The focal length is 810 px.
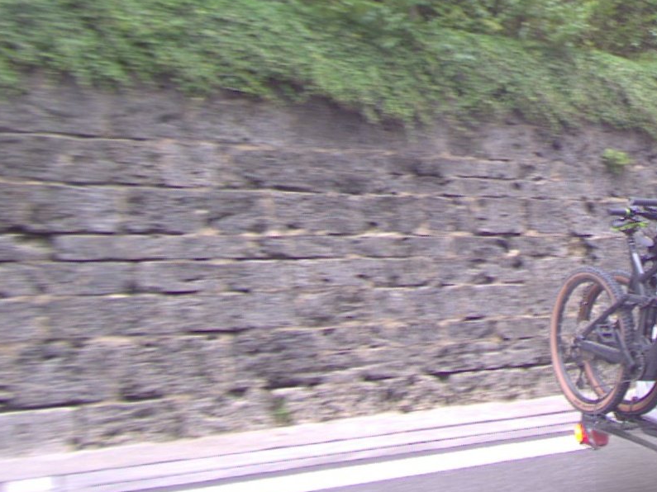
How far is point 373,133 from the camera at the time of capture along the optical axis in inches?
251

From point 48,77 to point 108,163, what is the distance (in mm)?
641

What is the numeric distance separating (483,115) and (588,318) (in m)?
4.50

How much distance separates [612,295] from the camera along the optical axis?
2.79 meters

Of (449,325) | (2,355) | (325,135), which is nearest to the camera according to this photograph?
(449,325)

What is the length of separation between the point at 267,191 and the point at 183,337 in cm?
112

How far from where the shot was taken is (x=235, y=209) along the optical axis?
235 inches

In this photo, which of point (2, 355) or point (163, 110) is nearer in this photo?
point (2, 355)

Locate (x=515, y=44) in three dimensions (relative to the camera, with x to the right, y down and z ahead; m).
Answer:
(1.61, -1.69, 6.90)

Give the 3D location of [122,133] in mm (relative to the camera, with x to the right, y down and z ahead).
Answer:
(-1320, -724, 5855)

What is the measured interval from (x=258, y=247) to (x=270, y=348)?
2.25ft

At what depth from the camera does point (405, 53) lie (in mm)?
6564

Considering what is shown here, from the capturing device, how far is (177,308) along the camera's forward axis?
223 inches

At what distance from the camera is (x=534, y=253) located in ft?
8.94

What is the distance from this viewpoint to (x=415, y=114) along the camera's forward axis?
6556 millimetres

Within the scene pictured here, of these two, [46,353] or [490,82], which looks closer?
[46,353]

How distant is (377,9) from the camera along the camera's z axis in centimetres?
645

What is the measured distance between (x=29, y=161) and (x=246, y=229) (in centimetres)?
138

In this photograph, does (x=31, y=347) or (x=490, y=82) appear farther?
(x=490, y=82)

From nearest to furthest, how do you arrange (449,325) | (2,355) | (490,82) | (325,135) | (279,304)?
(449,325) < (2,355) < (279,304) < (325,135) < (490,82)

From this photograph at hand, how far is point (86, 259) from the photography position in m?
5.59

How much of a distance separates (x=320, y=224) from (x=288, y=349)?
2.96ft

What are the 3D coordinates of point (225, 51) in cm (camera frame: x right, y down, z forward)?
(-71, -134, 611)
